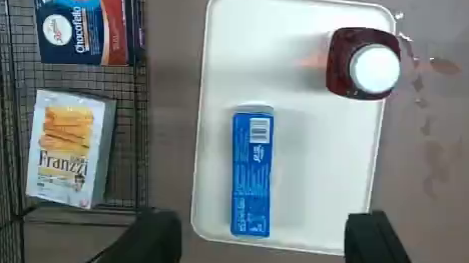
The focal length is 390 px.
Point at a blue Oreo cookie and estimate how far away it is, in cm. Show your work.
Pixel: (252, 173)
Edge pixels: (231, 171), (271, 172)
Apparent size = √((271 − 231)² + (172 − 171)²) = 40 px
True size ≈ 5.3 cm
Depth = focal length × true size ÷ apparent size = 390 × 5.3 ÷ 40 = 51.7 cm
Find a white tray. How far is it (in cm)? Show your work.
Pixel: (266, 45)
Edge pixels: (198, 112), (379, 132)
Apparent size = √((379 − 198)² + (132 − 112)²) = 182 px
True size ≈ 26.9 cm
Depth = focal length × true size ÷ apparent size = 390 × 26.9 ÷ 182 = 57.6 cm
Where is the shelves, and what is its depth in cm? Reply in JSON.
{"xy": [6, 85], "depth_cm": 57.3}
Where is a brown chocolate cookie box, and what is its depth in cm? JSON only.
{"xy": [85, 6], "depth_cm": 49.3}
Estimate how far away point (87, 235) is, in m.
0.61
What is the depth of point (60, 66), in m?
0.57
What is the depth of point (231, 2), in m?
0.55
